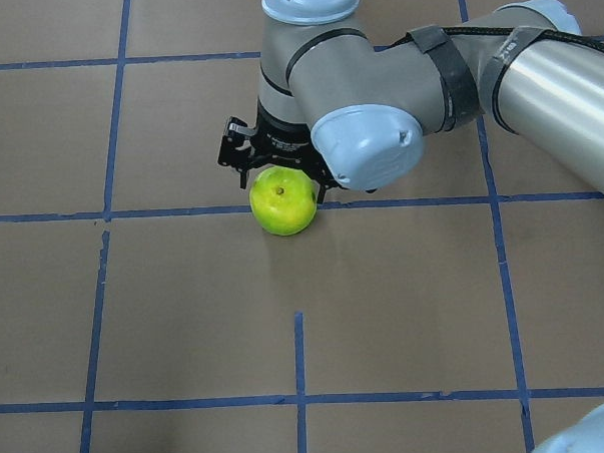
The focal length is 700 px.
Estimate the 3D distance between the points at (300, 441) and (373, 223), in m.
0.274
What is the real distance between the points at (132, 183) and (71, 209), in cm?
8.5
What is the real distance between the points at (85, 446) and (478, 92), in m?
0.561
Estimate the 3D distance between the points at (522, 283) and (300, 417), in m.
0.305
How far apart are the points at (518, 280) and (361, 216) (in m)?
0.201
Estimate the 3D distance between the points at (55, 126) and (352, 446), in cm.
56.9
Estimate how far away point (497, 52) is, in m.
0.515
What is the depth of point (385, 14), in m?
0.999
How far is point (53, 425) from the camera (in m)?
0.791
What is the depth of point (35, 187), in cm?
91.5
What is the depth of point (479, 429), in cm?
76.5
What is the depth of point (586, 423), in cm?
24.0
